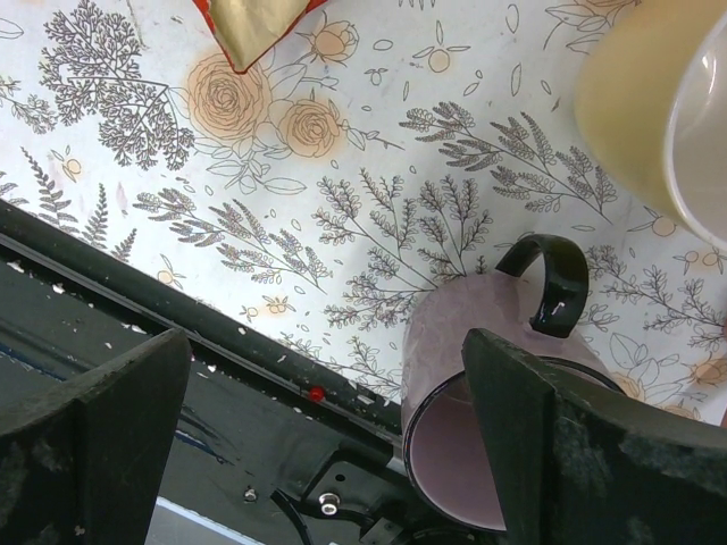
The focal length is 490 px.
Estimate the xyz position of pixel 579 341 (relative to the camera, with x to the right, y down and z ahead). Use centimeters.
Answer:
(8.3, 2.7, 19.6)

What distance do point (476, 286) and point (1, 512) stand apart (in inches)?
8.08

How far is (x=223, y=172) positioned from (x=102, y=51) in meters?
0.077

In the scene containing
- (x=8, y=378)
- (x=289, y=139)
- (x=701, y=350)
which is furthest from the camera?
(x=8, y=378)

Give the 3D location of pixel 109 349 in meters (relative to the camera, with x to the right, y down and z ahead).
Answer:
(-0.153, 0.046, 0.283)

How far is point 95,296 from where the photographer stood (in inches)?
10.79

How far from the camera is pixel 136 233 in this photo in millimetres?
255

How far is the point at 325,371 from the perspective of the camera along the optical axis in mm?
298

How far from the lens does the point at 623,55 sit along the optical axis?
0.535ft

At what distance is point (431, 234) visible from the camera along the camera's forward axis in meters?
0.250

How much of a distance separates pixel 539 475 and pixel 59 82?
0.258 meters

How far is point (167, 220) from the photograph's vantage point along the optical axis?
25.2 cm

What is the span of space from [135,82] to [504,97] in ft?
0.561

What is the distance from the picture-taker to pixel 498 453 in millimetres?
123

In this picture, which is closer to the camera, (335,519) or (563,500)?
(563,500)

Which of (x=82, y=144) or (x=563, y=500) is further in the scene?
(x=82, y=144)

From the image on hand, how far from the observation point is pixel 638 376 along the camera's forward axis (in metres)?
0.277
